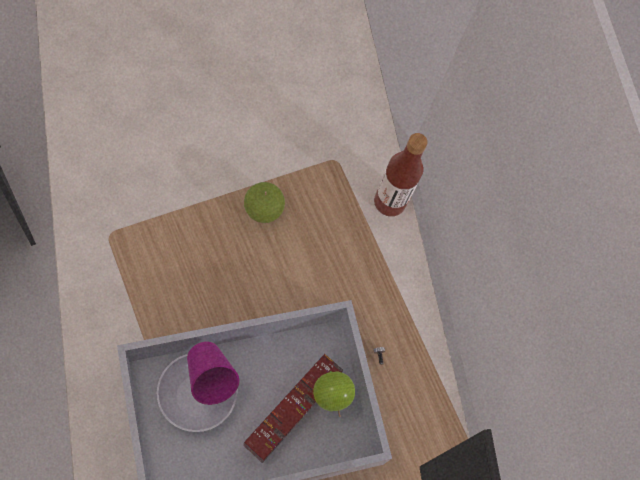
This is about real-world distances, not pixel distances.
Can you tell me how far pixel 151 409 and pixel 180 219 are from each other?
0.335 metres

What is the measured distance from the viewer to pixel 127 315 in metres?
1.430

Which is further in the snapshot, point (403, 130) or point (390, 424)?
point (403, 130)

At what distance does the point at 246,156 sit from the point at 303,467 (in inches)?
22.16

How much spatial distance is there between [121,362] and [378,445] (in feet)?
1.381

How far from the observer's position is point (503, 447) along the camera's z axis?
7.190 feet

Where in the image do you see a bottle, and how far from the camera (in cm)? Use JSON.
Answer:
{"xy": [401, 177], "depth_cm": 141.9}

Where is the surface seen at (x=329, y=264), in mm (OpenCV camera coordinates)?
(17, 43, 1505)

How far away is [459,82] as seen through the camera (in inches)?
85.40

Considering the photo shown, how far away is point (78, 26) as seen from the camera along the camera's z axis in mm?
1626

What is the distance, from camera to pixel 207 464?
135.2 cm

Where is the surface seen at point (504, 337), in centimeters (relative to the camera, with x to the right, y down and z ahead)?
(45.0, 23.8, 208.9)

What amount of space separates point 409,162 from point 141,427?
0.603 m

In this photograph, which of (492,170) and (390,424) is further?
(492,170)

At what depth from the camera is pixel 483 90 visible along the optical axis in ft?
6.630

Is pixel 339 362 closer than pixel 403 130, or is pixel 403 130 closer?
pixel 339 362

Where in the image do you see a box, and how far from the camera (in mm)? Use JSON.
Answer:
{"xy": [288, 411], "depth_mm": 1361}

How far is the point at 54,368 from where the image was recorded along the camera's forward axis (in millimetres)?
2285

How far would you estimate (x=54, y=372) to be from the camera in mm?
2281
